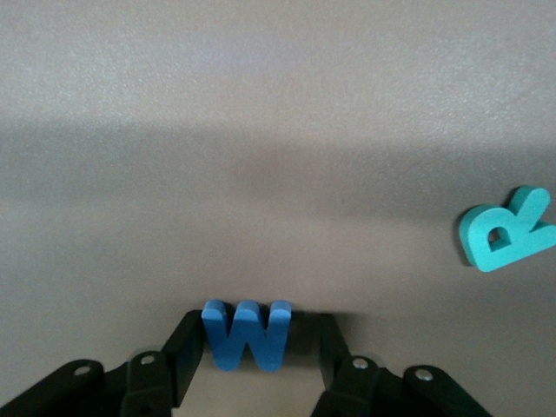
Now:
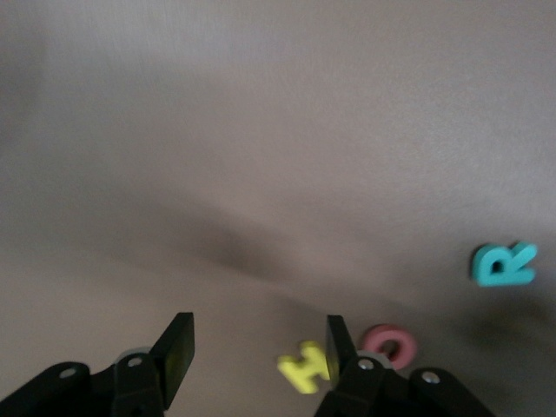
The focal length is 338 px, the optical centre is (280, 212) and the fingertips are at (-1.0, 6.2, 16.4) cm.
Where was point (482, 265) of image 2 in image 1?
[474, 241]
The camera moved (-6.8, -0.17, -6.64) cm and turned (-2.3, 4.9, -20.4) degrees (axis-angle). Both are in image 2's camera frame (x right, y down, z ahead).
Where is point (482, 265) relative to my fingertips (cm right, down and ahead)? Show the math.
In image 1: (474, 241)
Lens distortion: small
With the camera's turn undone = (474, 241) rotated by (2.3, -4.9, 20.4) degrees = (418, 284)
Parallax in x = 418 − 482 = -64 px
Pixels from centre = 418 − 280 = 138 px
Depth = (focal length × move right − pixels from centre × move ahead) / parallax = (338 × (-6.8) − 138 × (-6.64)) / (-64) = (-2298.4 − (-916.32)) / (-64) = -1382.08 / (-64) = 21.6 cm
Right of the camera = (x − centre x) × depth / focal length = (482 − 280) × 21.6 / 338 = 12.9 cm
Down from the camera = (y − centre y) × depth / focal length = (265 − 212) × 21.6 / 338 = 3.4 cm
Offset = (right, down, depth) − fingertips = (12.9, 3.4, 21.6) − (-1.0, 6.2, 16.4) = (13.9, -2.8, 5.2) cm
Between the fingers? no
